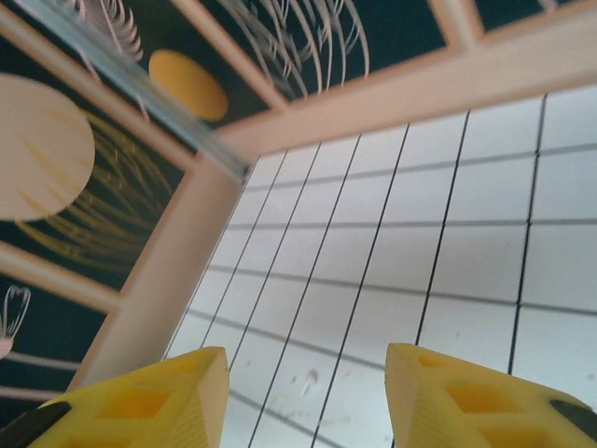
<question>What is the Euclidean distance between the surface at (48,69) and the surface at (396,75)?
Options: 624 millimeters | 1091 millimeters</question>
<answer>624 millimeters</answer>
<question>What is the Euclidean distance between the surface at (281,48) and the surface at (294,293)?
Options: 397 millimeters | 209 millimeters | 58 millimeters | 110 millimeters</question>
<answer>397 millimeters</answer>
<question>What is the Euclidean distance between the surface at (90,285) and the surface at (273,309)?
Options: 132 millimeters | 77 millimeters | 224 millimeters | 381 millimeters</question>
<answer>381 millimeters</answer>
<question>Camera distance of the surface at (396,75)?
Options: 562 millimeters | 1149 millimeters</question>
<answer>562 millimeters</answer>
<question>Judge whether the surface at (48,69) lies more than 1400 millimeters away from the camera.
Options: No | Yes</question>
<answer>No</answer>
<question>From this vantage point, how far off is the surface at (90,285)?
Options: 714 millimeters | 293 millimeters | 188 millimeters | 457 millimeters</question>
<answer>714 millimeters</answer>
